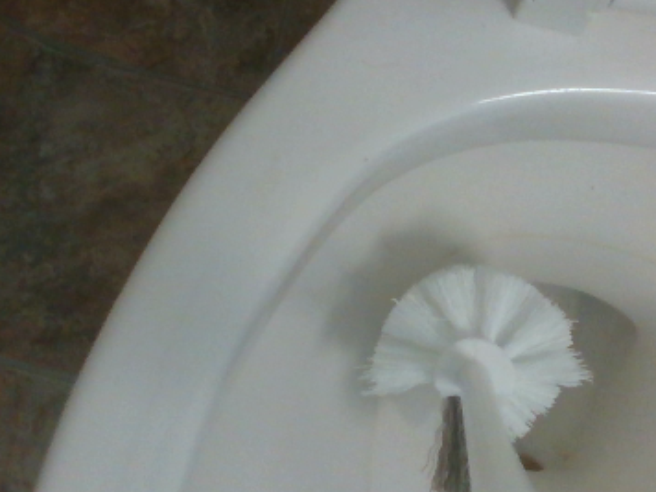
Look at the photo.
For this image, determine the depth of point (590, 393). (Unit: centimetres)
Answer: 55.2
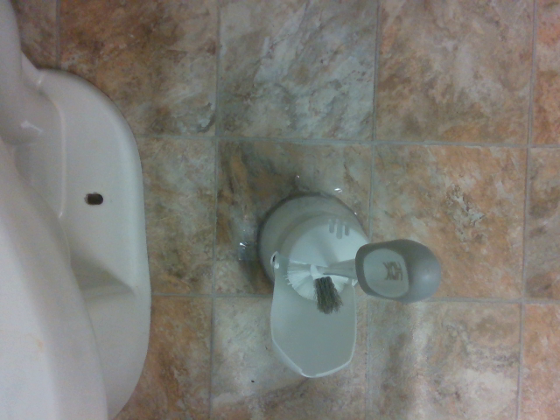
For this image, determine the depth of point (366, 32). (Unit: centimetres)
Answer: 64.9
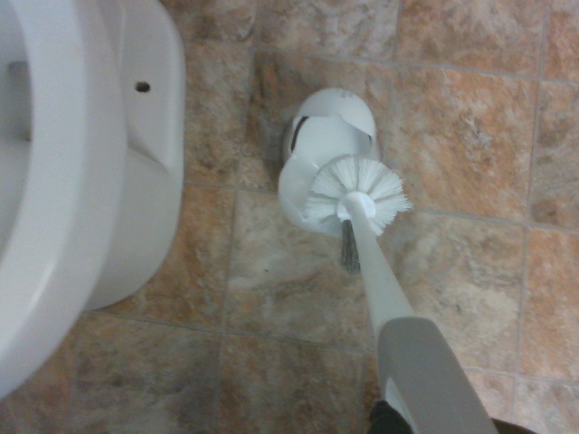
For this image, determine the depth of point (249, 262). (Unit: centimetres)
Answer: 74.2
